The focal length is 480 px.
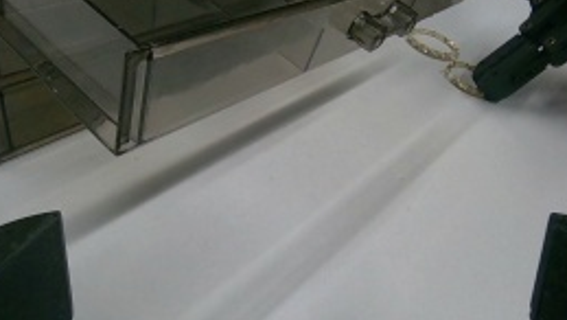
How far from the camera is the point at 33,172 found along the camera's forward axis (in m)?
0.19

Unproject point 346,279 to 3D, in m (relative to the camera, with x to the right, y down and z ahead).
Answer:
(0.026, 0.050, 0.197)

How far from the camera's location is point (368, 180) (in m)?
0.25

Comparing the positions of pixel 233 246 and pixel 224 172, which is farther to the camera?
pixel 224 172

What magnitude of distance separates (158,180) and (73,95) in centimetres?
8.8

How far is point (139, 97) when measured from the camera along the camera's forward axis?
0.11 m

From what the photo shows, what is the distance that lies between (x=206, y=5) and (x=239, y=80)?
104mm

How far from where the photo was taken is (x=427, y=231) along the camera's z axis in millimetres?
231

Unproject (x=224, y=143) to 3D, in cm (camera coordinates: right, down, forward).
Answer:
(-3.0, -0.8, 23.8)

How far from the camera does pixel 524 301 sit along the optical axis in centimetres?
21.5

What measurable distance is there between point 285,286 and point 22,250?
13.0 cm

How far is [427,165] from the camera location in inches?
10.67

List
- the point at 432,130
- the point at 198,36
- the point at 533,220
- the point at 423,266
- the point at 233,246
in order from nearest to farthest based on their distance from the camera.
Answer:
the point at 198,36, the point at 233,246, the point at 423,266, the point at 533,220, the point at 432,130

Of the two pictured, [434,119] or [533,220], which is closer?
[533,220]

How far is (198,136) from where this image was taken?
0.775 ft

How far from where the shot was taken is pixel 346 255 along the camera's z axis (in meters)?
0.21

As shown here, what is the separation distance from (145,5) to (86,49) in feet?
0.32

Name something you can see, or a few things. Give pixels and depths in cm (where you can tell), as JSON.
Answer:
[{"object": "small clear knob", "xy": [379, 23]}, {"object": "earrings", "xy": [445, 49], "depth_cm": 38.9}, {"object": "white table cover", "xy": [364, 209], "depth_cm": 23.1}]
